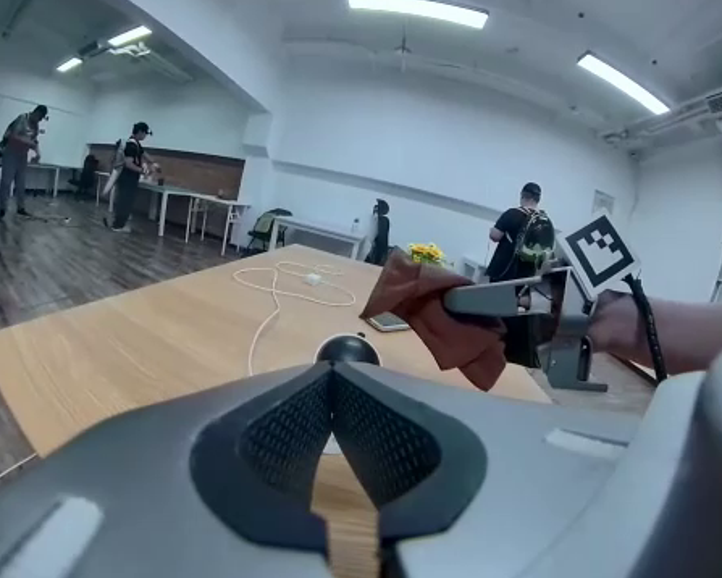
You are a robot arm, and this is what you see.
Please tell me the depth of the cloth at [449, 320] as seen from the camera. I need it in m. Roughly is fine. ~0.3 meters
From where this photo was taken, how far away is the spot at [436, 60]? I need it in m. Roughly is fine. ~2.1 meters
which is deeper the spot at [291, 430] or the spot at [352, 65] The spot at [352, 65]
